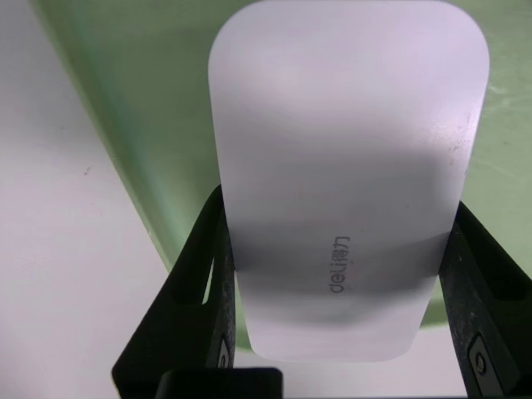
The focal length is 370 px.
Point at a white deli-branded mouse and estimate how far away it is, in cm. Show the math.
Position in the image: (346, 187)
Edges: (221, 180), (464, 180)
Span in the image = 464 − 221 = 243 px
True span ≈ 6.8 cm
Distance from the camera = focal length × true span ÷ span in the image = 370 × 6.8 ÷ 243 = 10.4 cm
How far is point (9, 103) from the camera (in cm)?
13.9
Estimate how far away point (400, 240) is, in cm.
11.3
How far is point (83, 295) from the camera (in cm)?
19.2
